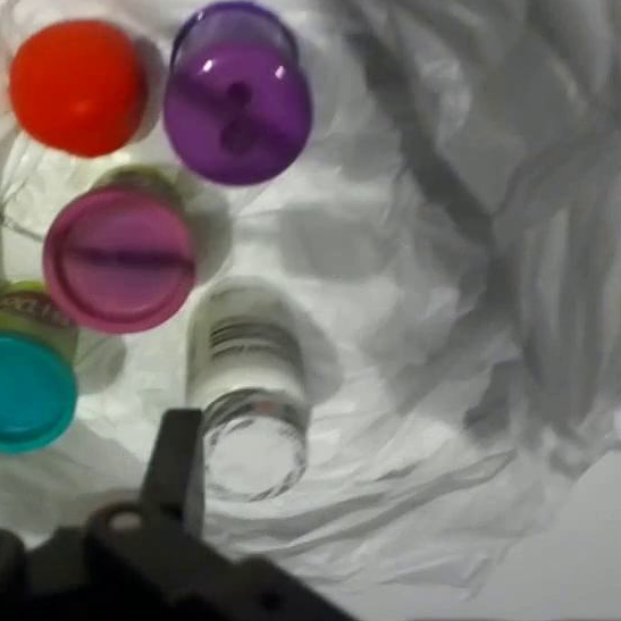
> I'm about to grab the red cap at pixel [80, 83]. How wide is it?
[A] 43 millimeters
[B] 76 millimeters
[A] 43 millimeters
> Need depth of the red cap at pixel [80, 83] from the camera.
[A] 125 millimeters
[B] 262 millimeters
[B] 262 millimeters
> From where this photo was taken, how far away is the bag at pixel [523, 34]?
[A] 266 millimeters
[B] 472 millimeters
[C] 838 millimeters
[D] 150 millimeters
[A] 266 millimeters
